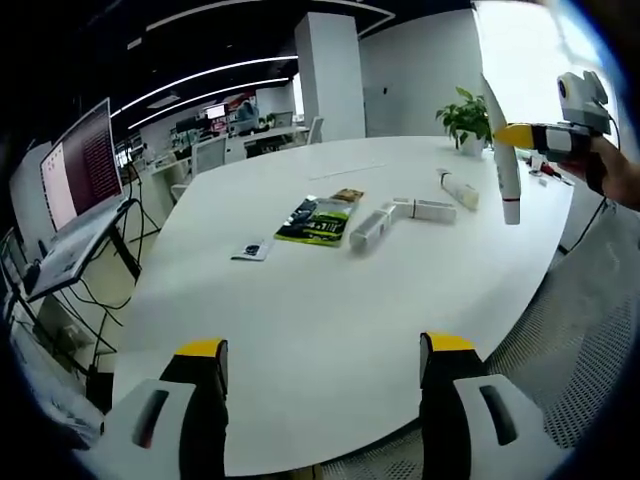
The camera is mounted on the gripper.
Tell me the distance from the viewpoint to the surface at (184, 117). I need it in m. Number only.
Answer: 4.308
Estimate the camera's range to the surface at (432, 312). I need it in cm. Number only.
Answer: 20.7
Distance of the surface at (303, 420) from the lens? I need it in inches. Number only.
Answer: 5.1
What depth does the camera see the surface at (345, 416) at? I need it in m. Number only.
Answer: 0.131
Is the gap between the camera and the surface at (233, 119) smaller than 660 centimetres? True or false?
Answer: true
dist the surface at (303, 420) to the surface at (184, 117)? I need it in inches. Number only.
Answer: 267.9
